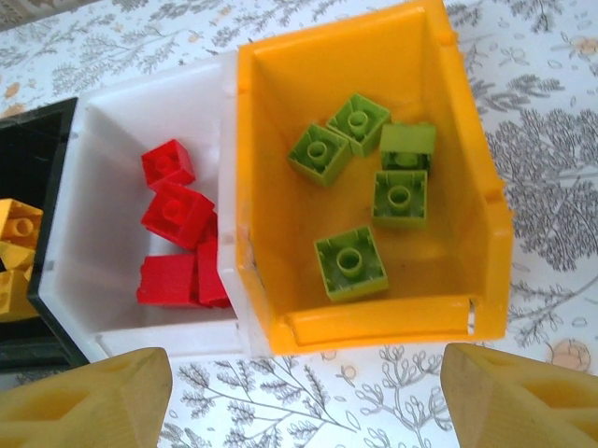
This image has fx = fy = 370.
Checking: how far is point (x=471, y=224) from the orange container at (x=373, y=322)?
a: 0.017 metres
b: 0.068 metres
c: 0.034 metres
b
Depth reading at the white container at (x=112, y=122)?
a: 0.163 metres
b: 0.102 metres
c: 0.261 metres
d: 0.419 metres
c
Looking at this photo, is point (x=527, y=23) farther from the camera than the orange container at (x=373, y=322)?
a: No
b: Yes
b
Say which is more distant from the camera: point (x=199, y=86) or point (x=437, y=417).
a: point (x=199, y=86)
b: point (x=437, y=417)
a
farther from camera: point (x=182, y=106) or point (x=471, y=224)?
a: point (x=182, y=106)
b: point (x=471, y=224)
a
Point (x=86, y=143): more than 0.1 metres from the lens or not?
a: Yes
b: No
a
